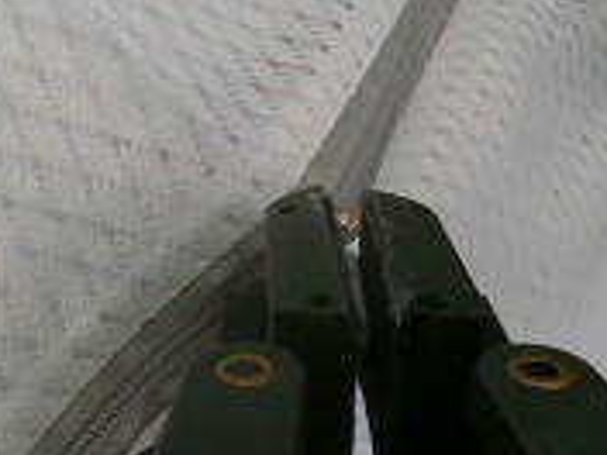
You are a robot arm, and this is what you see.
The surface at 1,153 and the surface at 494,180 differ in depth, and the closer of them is the surface at 1,153.
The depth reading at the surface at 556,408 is 2.6 inches.
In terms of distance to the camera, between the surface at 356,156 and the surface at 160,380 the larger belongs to the surface at 356,156.
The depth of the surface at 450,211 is 6.5 inches.
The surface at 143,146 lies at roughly 5.1 inches from the camera.
